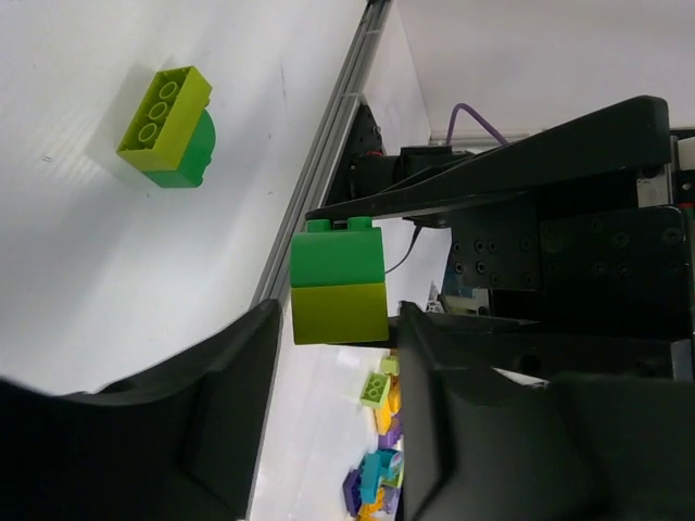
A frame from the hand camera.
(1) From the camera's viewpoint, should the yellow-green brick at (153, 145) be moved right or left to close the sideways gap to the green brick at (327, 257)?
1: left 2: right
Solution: 2
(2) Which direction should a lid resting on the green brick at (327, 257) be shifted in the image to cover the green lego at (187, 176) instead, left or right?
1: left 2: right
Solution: 1
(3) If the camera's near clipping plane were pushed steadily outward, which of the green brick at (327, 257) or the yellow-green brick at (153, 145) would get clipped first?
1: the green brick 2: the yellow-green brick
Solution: 1
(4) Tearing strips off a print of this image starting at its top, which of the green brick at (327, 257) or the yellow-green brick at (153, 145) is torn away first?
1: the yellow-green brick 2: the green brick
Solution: 1
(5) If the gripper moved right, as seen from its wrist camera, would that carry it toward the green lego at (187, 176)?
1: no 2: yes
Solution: 1
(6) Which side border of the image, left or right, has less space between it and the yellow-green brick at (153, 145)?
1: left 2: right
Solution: 1
